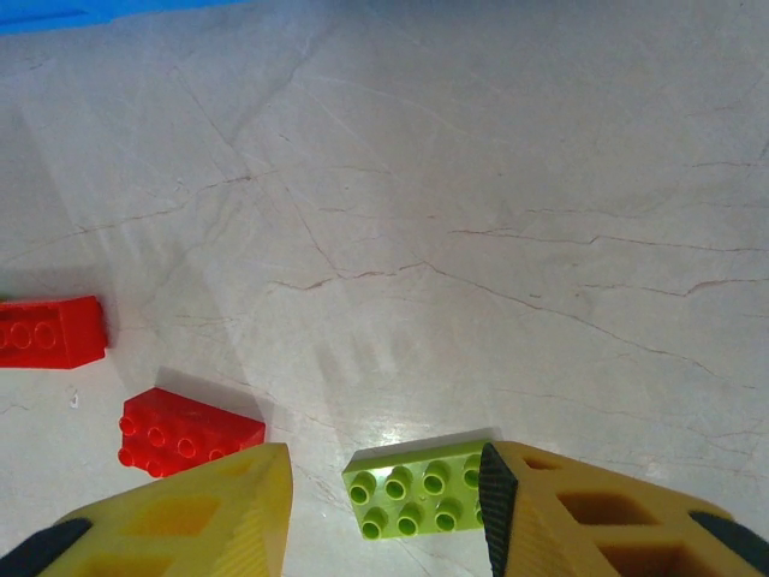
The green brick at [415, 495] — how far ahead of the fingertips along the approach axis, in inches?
2.5 inches
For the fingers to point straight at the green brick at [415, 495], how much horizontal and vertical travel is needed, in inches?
0.5 inches to the right and 3.3 inches down
